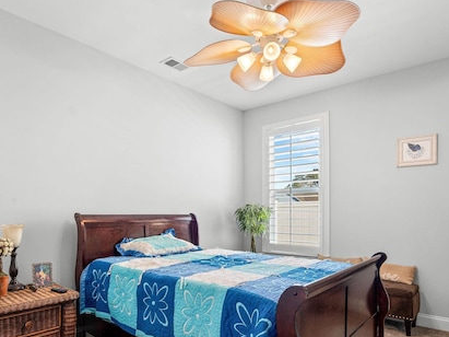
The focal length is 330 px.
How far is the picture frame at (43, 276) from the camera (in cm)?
273.4
